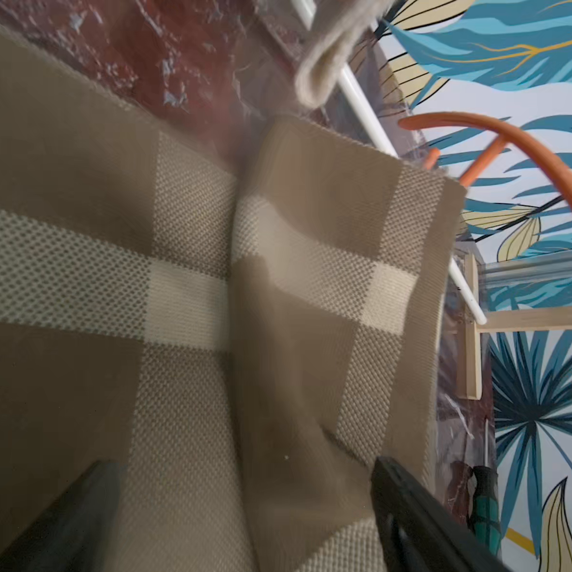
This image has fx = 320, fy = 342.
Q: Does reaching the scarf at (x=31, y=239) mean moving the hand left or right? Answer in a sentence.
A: With the gripper as reference, the scarf at (x=31, y=239) sits to the left.
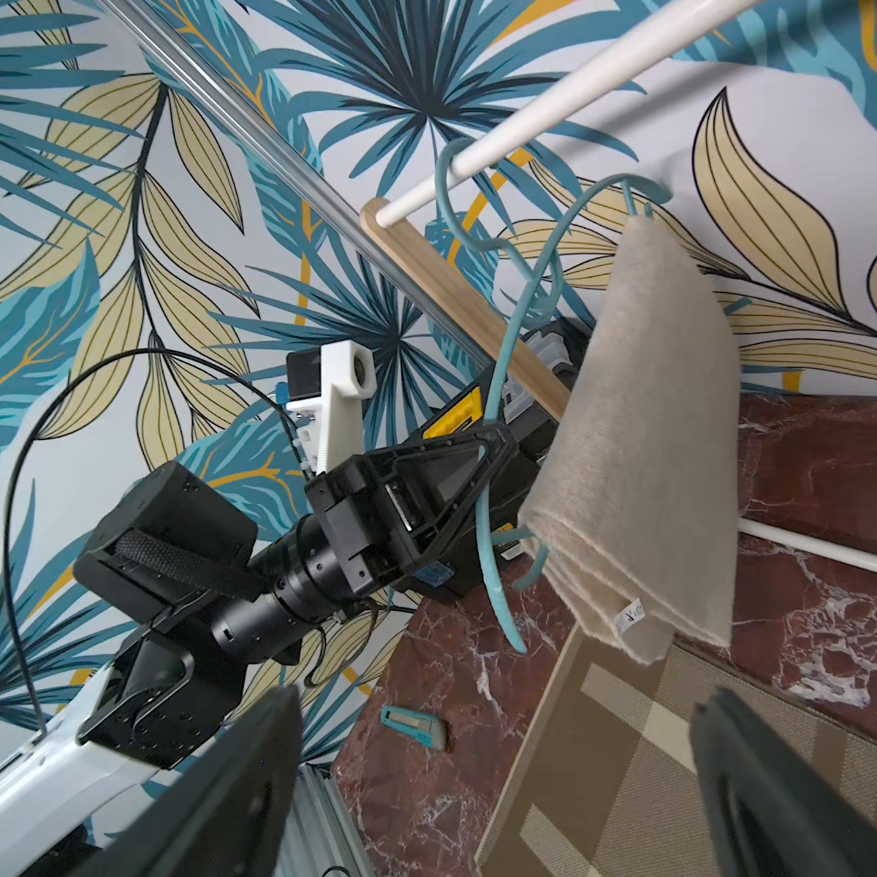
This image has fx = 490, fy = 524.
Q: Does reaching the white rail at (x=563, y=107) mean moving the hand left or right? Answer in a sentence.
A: With the gripper as reference, the white rail at (x=563, y=107) sits to the right.
